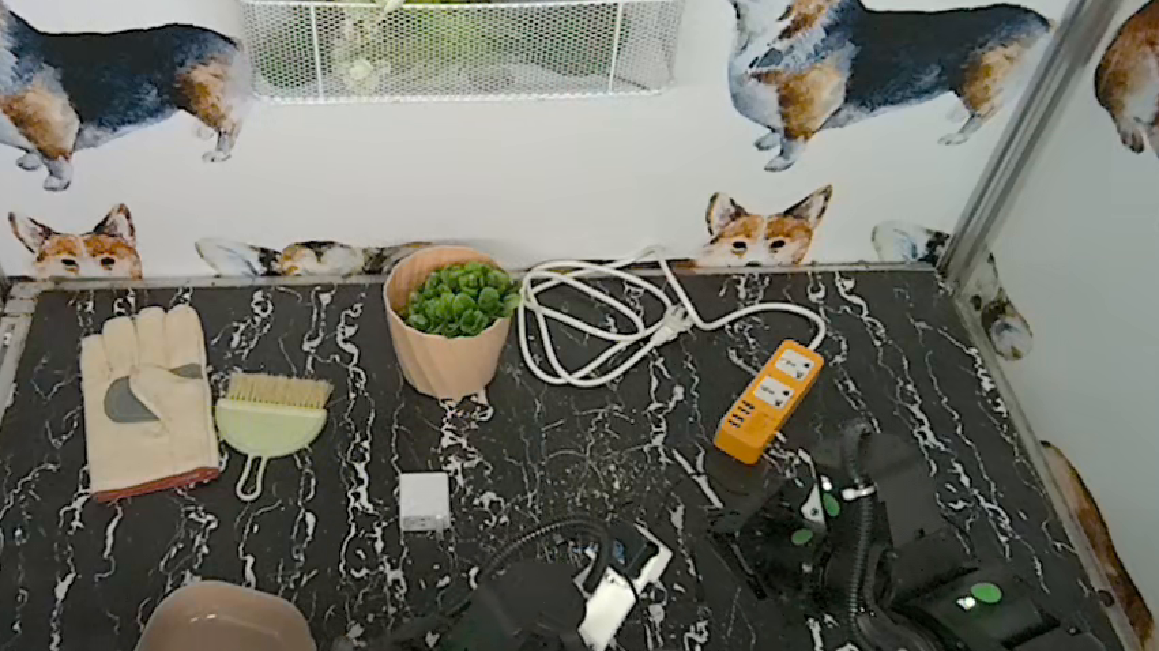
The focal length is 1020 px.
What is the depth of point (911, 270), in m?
1.272
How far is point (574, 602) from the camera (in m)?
0.648
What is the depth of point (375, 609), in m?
0.965
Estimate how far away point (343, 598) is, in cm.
97.3
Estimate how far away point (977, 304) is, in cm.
125.8
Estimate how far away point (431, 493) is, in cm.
102.9
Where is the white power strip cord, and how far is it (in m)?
(580, 324), 1.151 m
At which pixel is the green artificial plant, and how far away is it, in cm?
(459, 297), 102.7 cm
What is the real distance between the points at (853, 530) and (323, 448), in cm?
60.3
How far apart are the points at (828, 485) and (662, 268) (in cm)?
57.1
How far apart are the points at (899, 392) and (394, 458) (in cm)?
56.8
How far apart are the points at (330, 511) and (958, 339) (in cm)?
75.1
